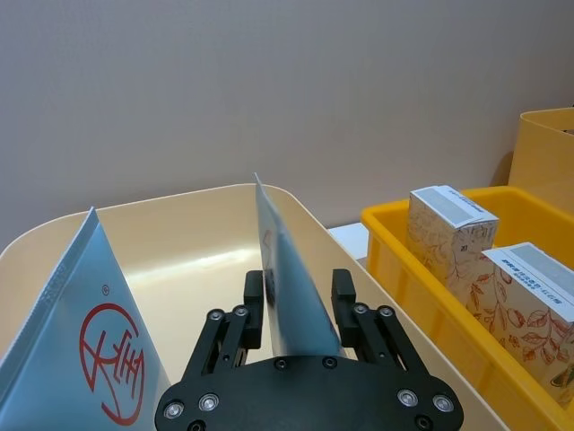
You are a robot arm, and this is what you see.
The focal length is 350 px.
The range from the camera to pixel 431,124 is 0.416 meters.
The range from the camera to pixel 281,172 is 0.384 meters.
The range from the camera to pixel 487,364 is 0.196 meters.
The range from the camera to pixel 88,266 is 0.109 meters.
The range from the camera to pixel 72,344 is 0.092 meters.
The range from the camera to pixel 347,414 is 0.112 meters.
